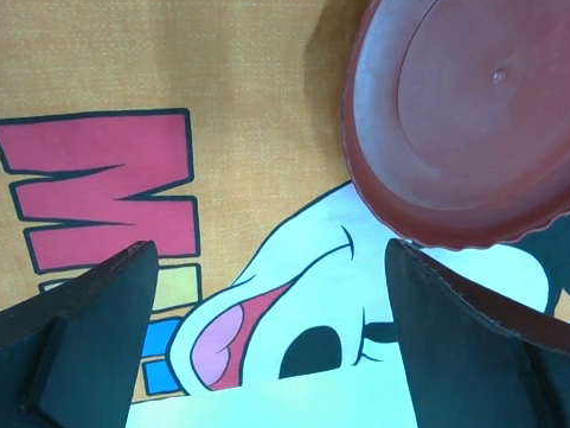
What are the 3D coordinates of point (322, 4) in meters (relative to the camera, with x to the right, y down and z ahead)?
(0.015, -0.081, 0.175)

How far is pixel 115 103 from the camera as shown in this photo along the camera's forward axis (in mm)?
173

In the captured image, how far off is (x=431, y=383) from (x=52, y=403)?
0.08m

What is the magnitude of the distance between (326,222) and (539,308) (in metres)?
0.20

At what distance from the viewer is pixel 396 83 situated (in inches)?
7.98

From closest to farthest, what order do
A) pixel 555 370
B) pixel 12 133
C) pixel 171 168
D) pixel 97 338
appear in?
pixel 555 370 < pixel 97 338 < pixel 12 133 < pixel 171 168

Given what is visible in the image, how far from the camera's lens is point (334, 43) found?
0.19 metres

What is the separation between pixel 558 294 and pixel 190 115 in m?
0.29

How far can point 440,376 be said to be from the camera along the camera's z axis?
0.10m

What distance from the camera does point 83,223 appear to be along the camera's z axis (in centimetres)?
19.7

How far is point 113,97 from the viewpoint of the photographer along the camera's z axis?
0.17 m

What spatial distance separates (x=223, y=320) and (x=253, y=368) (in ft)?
0.15

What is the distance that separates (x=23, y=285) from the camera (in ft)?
0.67

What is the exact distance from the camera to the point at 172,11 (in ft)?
0.53

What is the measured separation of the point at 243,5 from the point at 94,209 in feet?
0.34

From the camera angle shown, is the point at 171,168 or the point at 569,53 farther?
the point at 569,53

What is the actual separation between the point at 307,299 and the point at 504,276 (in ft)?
0.44

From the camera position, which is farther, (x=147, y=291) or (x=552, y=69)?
(x=552, y=69)

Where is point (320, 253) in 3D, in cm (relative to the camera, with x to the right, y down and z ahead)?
(1.9, 2.0, 24.8)

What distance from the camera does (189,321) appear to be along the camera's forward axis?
0.807 feet

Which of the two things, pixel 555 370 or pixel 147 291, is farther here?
pixel 147 291

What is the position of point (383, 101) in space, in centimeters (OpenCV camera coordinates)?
(4.3, -4.9, 20.2)

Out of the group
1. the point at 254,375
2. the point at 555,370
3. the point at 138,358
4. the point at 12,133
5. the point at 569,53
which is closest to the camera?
the point at 555,370
